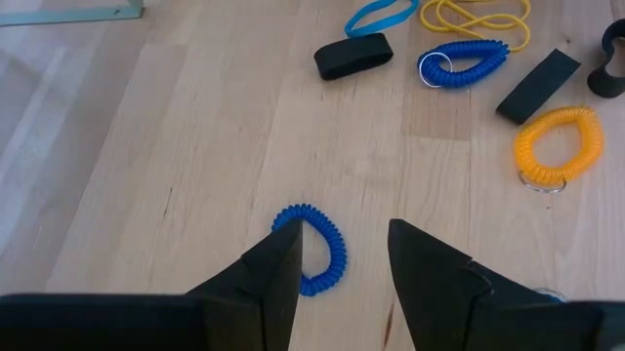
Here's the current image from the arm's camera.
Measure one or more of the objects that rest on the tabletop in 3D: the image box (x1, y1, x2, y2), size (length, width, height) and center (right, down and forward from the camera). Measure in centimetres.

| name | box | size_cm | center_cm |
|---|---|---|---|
| black fabric strap | [314, 33, 394, 80] | [5.4, 2.4, 1.6] | [3.1, -8.8, 23.9] |

